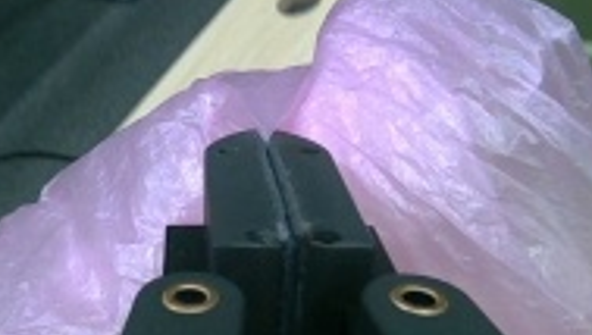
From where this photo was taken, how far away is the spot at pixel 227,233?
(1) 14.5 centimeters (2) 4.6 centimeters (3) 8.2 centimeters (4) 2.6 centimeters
(3) 8.2 centimeters

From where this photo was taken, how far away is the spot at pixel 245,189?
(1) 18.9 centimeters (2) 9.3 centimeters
(2) 9.3 centimeters

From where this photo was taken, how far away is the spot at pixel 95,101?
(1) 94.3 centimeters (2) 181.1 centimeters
(2) 181.1 centimeters

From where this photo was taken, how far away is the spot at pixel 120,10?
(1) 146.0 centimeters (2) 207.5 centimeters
(2) 207.5 centimeters

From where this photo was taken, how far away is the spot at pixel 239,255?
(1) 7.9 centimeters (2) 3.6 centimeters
(1) 7.9 centimeters

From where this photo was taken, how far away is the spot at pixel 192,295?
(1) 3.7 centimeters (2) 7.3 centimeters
(2) 7.3 centimeters

